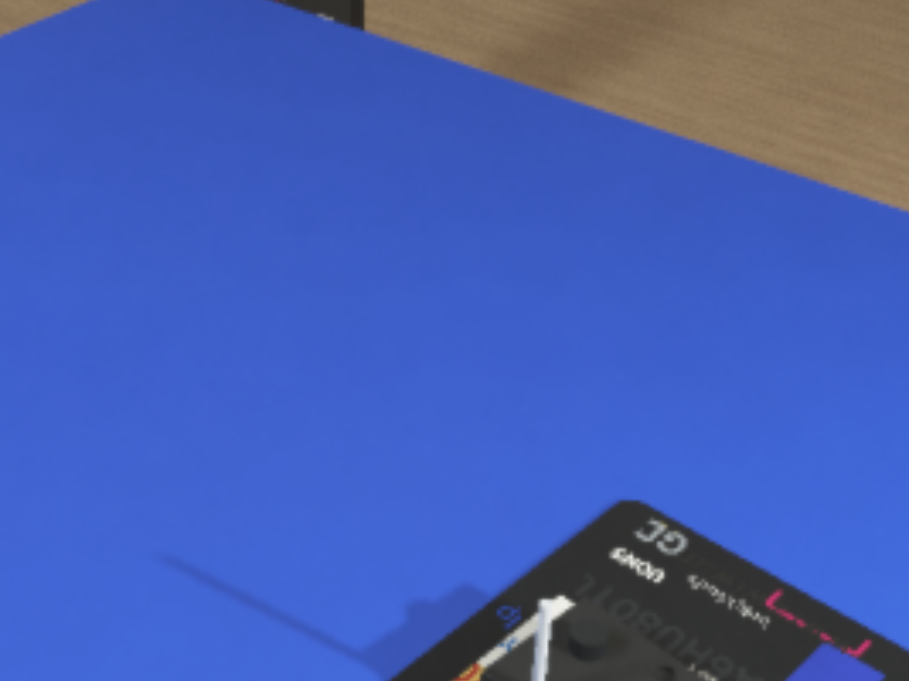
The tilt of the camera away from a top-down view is 56°.
